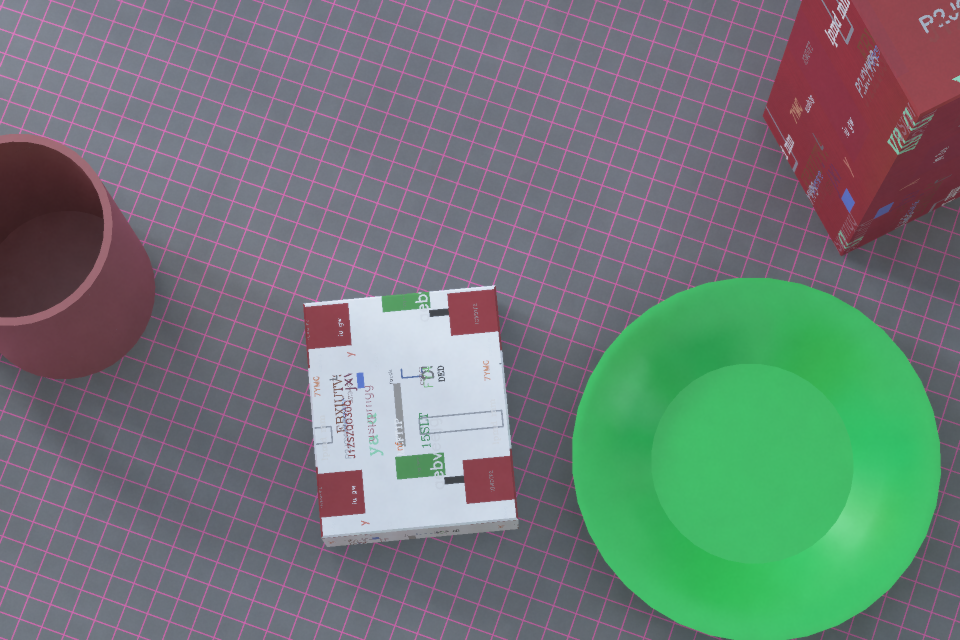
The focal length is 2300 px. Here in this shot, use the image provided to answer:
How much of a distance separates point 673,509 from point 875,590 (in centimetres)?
8.4

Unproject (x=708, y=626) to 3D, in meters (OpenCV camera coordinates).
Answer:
(0.087, 0.117, 0.876)

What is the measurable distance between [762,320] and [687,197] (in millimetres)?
62

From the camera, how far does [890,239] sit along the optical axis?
3.043 ft

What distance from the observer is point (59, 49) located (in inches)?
37.44

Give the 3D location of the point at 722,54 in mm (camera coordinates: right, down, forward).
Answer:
(100, -109, 946)

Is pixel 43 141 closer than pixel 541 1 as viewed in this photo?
Yes

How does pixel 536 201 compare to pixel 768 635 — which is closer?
pixel 768 635

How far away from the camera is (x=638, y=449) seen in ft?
2.964

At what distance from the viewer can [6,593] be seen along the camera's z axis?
0.902 m

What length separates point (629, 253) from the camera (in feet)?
3.045

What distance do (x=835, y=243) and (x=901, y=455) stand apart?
0.091m

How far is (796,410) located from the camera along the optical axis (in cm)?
90.9

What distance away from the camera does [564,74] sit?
94.5 centimetres

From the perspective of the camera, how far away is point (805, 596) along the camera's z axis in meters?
0.884

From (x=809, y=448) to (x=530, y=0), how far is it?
8.58 inches
